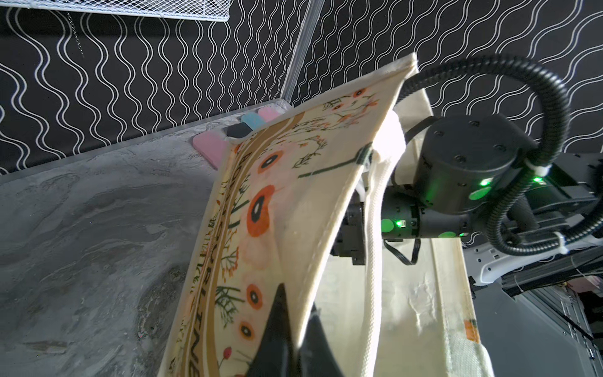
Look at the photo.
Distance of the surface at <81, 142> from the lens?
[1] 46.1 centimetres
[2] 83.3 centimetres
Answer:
1
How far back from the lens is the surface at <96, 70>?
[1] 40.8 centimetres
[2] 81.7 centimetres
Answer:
1
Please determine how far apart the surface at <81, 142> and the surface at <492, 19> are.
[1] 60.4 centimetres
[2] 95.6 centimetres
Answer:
2
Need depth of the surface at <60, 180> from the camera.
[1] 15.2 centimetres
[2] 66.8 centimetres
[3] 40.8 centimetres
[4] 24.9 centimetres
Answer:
3
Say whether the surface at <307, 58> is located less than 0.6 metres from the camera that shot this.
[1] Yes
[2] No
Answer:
2
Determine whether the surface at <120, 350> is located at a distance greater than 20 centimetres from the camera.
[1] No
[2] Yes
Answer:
2
